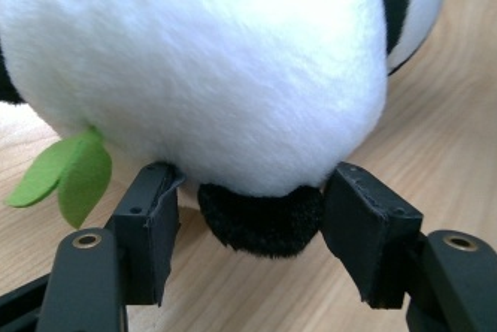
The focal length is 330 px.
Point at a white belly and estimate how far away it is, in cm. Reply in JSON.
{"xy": [200, 90], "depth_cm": 8.7}
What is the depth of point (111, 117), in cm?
10.3
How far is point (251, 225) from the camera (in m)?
0.101
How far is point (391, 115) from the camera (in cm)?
22.4
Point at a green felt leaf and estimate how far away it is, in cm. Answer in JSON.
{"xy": [66, 175], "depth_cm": 10.4}
